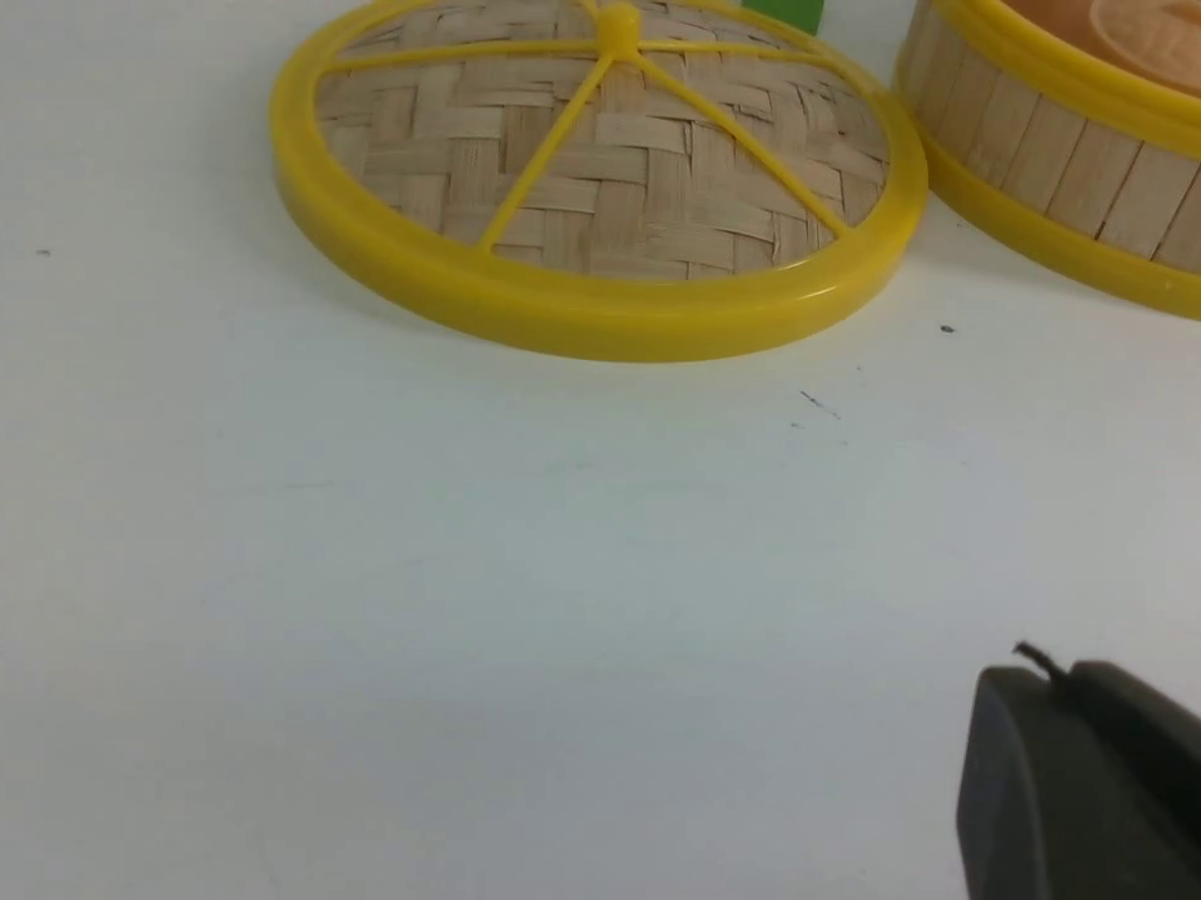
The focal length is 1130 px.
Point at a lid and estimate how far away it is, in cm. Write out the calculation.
Position in the image: (613, 179)
Edges: (280, 180), (925, 180)
Apparent size = 925 - 280 = 645 px
True size ~ 23.1 cm
Depth = focal length * true size / apparent size = 1130 * 23.1 / 645 = 40.5 cm
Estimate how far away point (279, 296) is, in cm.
35.2
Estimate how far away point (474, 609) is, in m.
0.274
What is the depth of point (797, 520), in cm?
31.0
